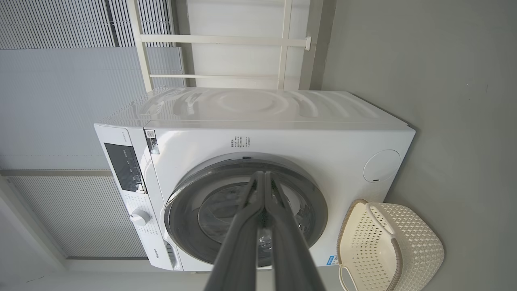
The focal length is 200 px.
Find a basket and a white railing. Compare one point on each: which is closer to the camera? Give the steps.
Basket: pixel (406, 259), depth: about 38.2 cm
White railing: pixel (282, 41), depth: about 105.5 cm
Depths: 38.2 < 105.5
Closer: basket
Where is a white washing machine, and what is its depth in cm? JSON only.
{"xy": [192, 138], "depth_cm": 45.1}
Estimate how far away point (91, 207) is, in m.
1.585
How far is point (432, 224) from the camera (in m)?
0.453
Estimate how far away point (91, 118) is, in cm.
122.6
